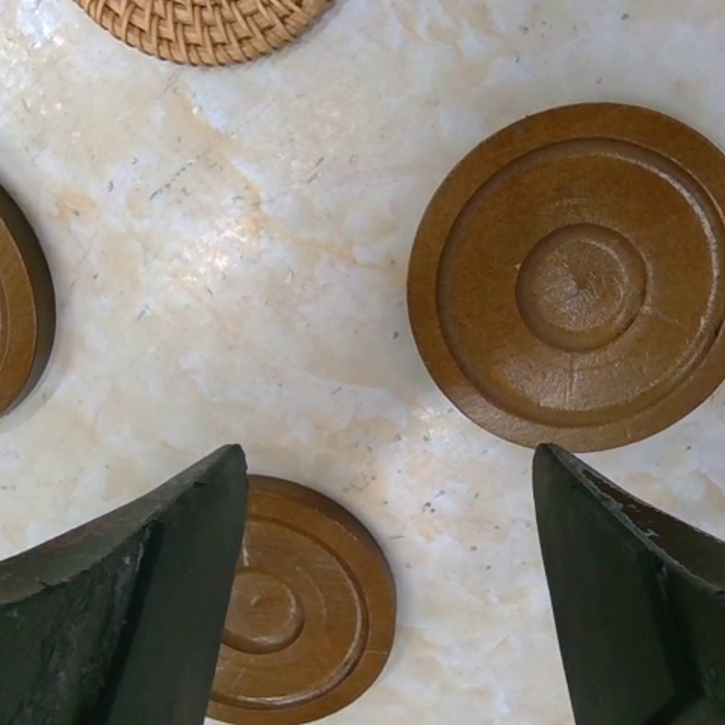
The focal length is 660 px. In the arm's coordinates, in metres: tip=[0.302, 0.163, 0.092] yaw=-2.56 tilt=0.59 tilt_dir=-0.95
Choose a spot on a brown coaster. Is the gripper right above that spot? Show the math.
Brown coaster: pixel (591, 256)
Spot straight below the gripper: (399, 363)
Error right in the image ≈ 0.059 m
Error up in the image ≈ 0.038 m
Image right, in the arm's axes = (cos(yaw), sin(yaw)) = (cos(-2.56), sin(-2.56)) = (-0.836, -0.549)
Image up, in the arm's axes = (-sin(yaw), cos(yaw)) = (0.549, -0.836)
Move = error right × image right + error up × image up = 0.059 × (-0.836, -0.549) + 0.038 × (0.549, -0.836) = (-0.028, -0.064) m
New position = tip + move = (0.302, 0.163) + (-0.028, -0.064) = (0.274, 0.099) m
Distance to move = √((-0.028)² + (-0.064)²) = 0.070 m
Lined up (within 0.02 m)? 0.070 ≥ 0.02, so no
